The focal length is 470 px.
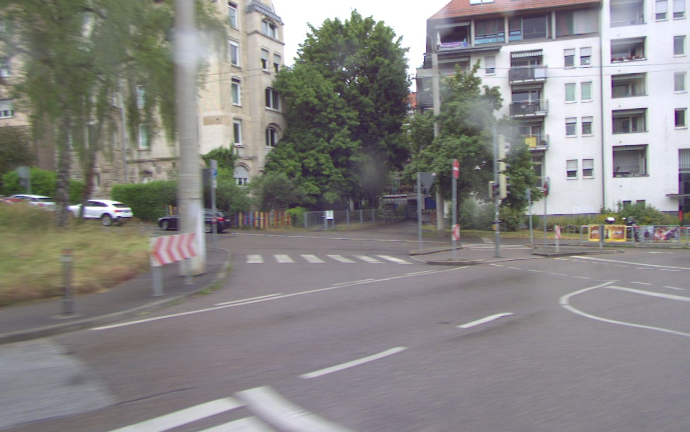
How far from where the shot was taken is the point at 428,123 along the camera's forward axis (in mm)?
30648

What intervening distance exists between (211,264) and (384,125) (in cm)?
3544

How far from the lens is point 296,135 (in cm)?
4266

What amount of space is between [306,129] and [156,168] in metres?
13.3

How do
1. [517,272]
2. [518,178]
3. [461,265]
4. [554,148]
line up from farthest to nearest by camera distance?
[554,148] > [518,178] > [461,265] > [517,272]

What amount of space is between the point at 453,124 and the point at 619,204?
1623 cm

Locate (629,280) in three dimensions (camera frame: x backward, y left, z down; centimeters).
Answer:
(-1074, -648, 142)

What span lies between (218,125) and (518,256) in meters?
28.4

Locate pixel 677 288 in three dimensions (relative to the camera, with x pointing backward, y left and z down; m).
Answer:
(-9.66, -6.80, 1.42)

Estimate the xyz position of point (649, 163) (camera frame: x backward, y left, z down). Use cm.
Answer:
(-3817, -2457, -406)

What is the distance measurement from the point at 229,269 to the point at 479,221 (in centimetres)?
3060

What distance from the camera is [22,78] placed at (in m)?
12.5

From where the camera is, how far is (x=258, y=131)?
40578 millimetres

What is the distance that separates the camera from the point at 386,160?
48.5 metres

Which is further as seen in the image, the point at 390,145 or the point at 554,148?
the point at 390,145

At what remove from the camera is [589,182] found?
39.7 metres

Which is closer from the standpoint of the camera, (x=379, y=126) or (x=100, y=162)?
(x=100, y=162)

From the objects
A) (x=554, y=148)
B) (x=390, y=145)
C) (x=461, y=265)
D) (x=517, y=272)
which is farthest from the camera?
(x=390, y=145)

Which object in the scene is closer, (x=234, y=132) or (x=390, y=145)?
(x=234, y=132)

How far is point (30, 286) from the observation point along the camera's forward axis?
794cm

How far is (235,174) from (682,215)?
4162cm

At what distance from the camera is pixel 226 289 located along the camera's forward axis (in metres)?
8.21

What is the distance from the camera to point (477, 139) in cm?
2663
